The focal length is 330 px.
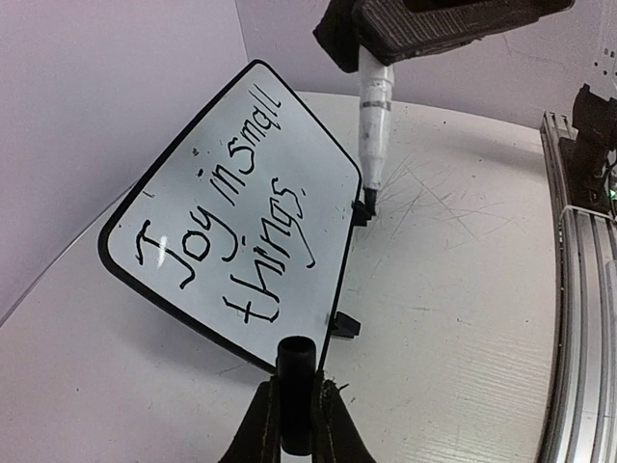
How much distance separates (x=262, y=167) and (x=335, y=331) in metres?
0.172

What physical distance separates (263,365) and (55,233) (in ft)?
1.634

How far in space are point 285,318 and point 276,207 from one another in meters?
0.100

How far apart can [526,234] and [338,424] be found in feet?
1.368

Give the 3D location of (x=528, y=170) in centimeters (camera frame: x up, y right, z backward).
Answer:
(9.2, 38.0, -45.1)

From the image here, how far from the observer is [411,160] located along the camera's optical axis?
19.97 inches

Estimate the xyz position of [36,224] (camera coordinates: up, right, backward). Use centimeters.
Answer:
(0.2, -46.3, -44.7)

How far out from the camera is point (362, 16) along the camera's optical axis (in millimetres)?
70

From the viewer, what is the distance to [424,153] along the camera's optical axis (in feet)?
1.693

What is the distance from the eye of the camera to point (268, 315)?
252 mm

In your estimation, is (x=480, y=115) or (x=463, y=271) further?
(x=480, y=115)

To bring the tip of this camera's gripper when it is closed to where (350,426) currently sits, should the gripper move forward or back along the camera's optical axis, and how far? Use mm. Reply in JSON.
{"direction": "back", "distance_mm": 30}

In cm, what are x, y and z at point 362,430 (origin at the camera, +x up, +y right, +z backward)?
(-17.8, 5.4, -24.4)

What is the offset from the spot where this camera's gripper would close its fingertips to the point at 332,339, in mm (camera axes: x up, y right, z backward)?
(-62, 32, -222)

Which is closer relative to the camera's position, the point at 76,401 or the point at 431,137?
the point at 76,401

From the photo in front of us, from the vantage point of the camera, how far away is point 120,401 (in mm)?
285

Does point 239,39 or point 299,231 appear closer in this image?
point 299,231

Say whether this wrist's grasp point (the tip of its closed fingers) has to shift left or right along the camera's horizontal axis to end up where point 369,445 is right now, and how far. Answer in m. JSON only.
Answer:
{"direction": "right", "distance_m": 0.059}

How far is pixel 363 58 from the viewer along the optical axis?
0.256ft

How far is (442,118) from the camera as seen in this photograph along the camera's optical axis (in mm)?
601

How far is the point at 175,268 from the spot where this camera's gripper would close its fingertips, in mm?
142

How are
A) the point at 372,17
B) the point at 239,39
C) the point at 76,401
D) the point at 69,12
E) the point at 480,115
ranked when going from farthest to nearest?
1. the point at 239,39
2. the point at 480,115
3. the point at 69,12
4. the point at 76,401
5. the point at 372,17

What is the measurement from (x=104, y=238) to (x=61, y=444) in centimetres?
29.1

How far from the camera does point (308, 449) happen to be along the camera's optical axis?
8.9 cm

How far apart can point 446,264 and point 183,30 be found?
2.264 feet

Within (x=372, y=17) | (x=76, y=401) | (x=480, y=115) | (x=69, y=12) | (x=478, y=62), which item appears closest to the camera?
(x=372, y=17)

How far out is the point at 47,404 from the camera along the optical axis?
0.280 m
